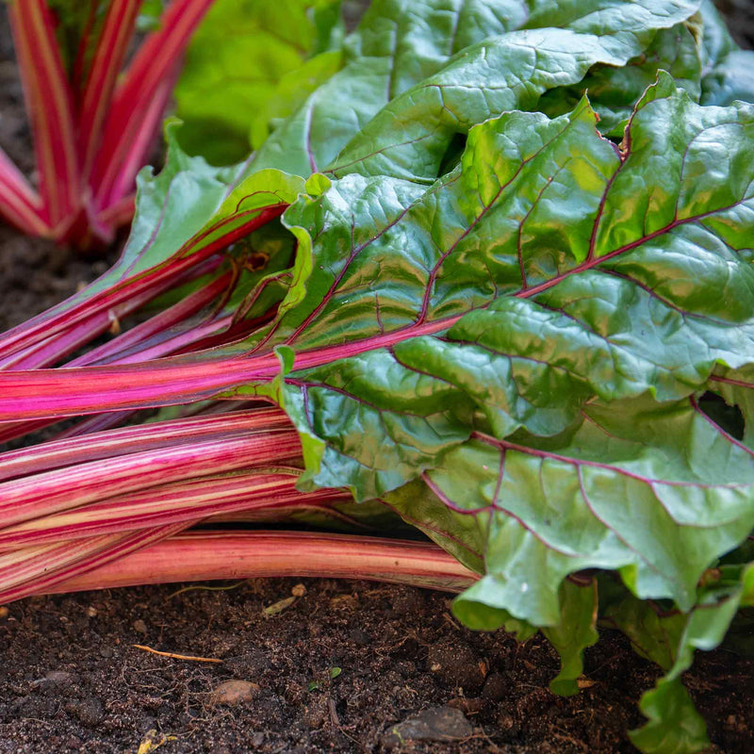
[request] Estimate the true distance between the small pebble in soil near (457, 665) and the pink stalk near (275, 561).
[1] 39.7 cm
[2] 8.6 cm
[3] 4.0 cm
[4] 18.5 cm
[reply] [2]
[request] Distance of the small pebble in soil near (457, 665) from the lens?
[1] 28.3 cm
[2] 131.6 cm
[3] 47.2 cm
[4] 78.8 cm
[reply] [3]
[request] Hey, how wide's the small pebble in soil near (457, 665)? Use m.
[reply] 0.017 m
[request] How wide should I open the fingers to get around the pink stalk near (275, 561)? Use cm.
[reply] 1.7 cm
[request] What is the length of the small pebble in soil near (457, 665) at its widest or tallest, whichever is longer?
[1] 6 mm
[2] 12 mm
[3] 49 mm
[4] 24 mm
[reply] [4]
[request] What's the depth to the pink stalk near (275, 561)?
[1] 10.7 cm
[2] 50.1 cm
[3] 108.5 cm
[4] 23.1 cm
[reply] [2]
